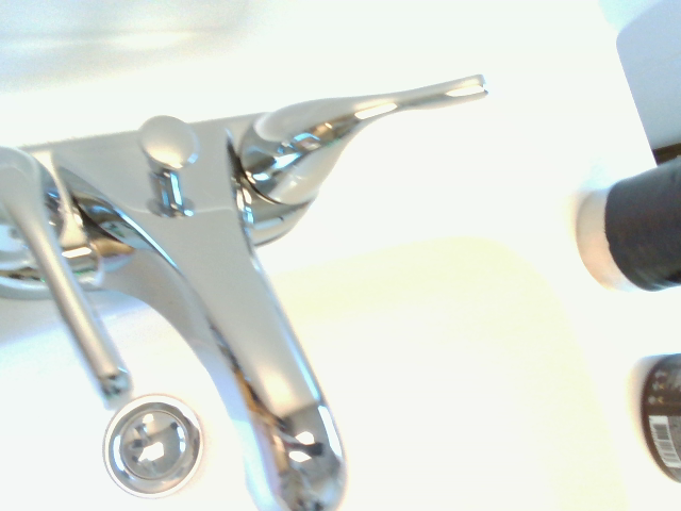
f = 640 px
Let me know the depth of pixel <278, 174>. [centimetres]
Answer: Roughly 24.7 centimetres
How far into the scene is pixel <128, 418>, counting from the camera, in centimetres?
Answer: Roughly 41.0 centimetres
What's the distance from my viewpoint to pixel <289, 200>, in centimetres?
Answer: Roughly 26.0 centimetres
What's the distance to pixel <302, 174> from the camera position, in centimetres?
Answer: Roughly 24.7 centimetres
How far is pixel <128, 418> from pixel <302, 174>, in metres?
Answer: Roughly 0.243 metres
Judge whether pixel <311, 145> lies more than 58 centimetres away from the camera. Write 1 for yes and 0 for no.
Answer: 0
